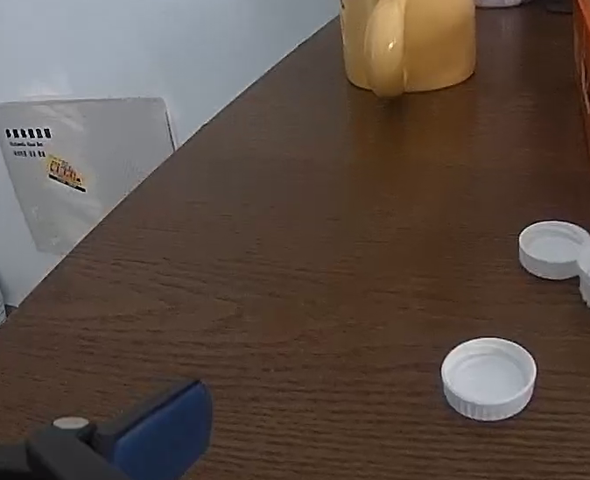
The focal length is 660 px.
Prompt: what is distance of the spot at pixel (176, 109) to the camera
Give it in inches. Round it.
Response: Approximately 38 inches.

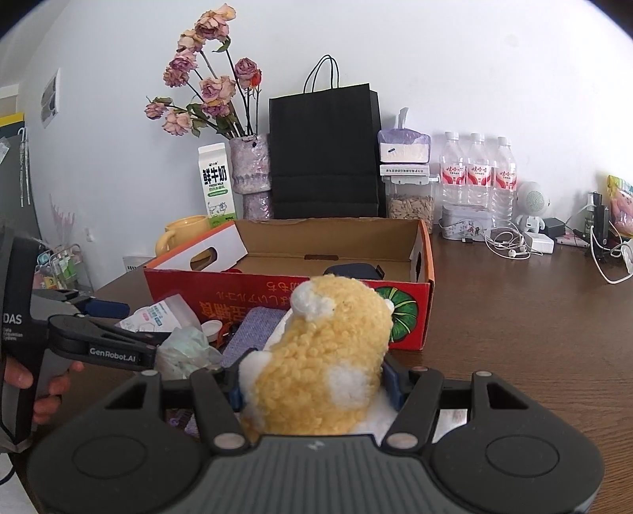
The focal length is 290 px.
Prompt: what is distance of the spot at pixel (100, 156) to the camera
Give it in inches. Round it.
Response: Approximately 40 inches.

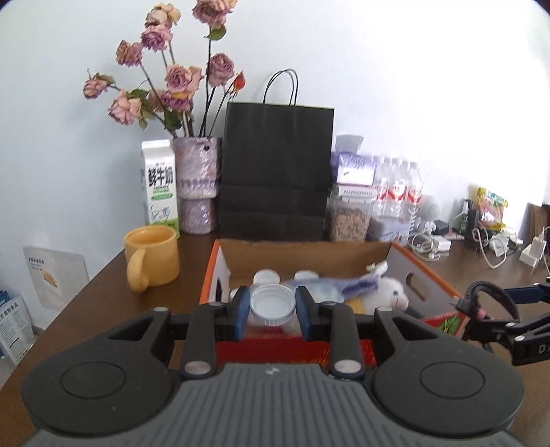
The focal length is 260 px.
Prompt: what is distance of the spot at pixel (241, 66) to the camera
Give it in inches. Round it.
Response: Approximately 23 inches.

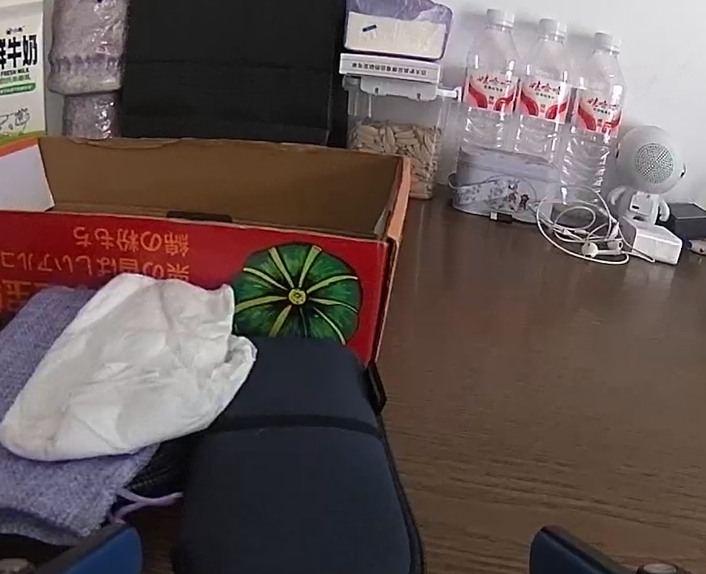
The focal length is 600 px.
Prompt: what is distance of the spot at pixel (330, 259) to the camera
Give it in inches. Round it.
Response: Approximately 10 inches.

